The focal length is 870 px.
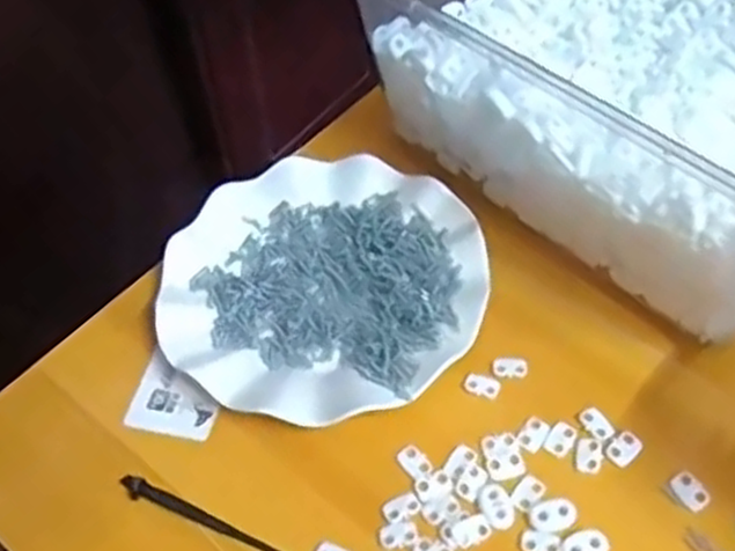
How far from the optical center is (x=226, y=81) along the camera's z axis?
970 mm

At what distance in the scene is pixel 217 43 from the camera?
3.077ft

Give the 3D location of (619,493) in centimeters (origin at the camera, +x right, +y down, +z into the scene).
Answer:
(12.3, 10.7, 42.7)

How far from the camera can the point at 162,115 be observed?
0.953 meters

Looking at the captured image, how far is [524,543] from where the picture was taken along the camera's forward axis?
1.356 feet

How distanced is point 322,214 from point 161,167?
1.632ft

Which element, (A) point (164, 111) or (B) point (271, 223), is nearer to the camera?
(B) point (271, 223)

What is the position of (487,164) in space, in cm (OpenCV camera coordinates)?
(7.3, -6.7, 52.8)

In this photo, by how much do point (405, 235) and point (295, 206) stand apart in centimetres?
7.5

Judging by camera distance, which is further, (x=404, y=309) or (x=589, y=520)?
(x=404, y=309)

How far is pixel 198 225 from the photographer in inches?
20.70

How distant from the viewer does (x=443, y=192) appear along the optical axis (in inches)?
20.78

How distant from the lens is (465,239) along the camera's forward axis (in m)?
0.508

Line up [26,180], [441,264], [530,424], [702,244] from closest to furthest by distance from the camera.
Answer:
[702,244] < [530,424] < [441,264] < [26,180]

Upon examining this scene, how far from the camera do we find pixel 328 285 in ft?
1.675

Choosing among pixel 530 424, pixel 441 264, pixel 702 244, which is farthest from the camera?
pixel 441 264

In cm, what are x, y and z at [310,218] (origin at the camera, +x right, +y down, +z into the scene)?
(-3.5, -3.6, 54.0)

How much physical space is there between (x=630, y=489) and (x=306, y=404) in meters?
0.167

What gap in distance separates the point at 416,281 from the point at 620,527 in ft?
0.558

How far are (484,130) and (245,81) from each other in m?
0.542

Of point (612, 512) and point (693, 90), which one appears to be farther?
point (693, 90)

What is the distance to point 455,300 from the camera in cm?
48.7

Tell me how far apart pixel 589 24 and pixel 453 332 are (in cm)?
23.3
